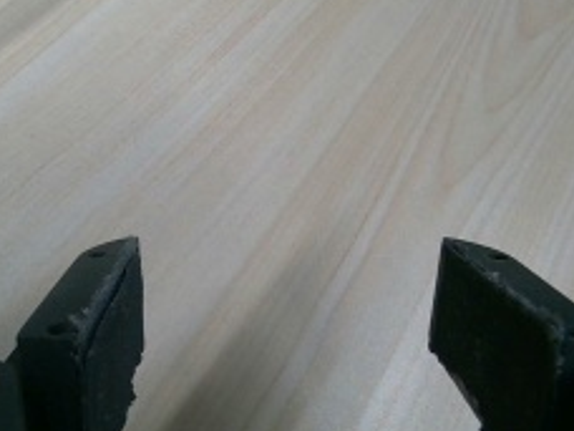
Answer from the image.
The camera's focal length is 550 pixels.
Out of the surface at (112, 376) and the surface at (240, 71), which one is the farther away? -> the surface at (240, 71)
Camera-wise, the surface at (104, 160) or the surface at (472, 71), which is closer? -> the surface at (104, 160)
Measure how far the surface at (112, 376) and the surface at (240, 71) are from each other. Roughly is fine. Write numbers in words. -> five inches
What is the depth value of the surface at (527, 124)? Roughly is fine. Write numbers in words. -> eight inches
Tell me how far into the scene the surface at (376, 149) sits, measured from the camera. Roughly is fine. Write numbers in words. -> seven inches
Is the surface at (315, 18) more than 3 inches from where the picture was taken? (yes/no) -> yes
